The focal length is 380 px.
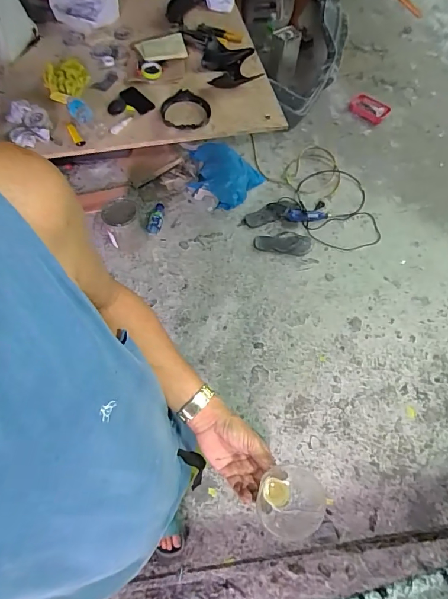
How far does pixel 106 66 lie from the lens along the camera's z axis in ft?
5.548

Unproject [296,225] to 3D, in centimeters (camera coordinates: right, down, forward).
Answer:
(34.3, -35.0, 181.9)

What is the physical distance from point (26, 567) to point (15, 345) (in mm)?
188

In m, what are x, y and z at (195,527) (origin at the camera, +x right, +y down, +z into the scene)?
(-0.094, 0.744, 1.245)

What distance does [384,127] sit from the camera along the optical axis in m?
2.091

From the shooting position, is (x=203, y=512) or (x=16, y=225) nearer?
(x=16, y=225)

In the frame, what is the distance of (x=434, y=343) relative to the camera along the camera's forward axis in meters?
1.579

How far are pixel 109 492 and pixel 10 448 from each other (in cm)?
14.1

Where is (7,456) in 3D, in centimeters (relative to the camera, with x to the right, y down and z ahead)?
(-13.8, 10.0, 24.3)

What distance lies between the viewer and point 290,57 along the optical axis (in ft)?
7.249

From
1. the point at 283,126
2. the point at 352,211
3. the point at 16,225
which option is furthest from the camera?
the point at 352,211

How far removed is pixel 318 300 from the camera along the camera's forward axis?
65.26 inches

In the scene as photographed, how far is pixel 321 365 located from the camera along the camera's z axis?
5.026 ft

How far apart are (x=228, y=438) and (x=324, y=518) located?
1.000 metres

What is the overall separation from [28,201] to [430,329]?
5.584 ft

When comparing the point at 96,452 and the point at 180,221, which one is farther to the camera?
the point at 180,221

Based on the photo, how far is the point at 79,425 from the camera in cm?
29.4

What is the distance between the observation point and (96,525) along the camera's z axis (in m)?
0.357

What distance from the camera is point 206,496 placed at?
1.293 metres

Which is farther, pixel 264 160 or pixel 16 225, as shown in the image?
pixel 264 160

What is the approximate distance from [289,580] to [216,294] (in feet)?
3.422

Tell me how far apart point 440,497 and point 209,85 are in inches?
72.18

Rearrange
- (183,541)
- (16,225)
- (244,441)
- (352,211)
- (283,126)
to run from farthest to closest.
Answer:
(352,211) → (283,126) → (183,541) → (244,441) → (16,225)
